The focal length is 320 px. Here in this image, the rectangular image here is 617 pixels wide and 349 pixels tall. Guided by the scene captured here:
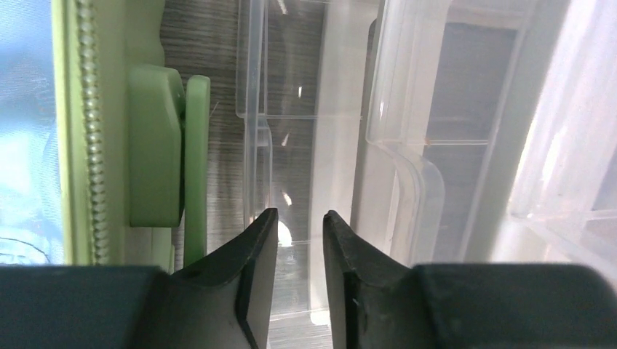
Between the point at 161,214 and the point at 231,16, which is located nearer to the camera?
the point at 161,214

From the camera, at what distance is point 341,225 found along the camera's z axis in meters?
0.12

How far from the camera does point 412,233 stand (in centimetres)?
23.8

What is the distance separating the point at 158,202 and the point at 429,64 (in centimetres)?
18.2

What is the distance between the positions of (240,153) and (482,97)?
16.9cm

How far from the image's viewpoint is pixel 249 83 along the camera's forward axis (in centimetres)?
17.4

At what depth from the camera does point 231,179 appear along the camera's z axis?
0.621 feet

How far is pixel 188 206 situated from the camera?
86mm

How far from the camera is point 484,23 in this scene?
0.20 metres

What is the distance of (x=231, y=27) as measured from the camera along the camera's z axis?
0.537ft

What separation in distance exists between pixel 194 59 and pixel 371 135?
109 mm

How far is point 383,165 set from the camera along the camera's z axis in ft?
0.69

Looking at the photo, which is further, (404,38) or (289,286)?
(289,286)

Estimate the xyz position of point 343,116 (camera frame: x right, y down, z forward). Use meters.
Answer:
(0.024, -0.038, 0.196)

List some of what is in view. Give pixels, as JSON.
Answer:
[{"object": "clear drawers", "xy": [408, 145]}]

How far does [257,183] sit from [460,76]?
0.15 m

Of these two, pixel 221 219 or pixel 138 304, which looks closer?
pixel 138 304

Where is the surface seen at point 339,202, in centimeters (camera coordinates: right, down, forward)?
(2.4, 1.6, 21.5)
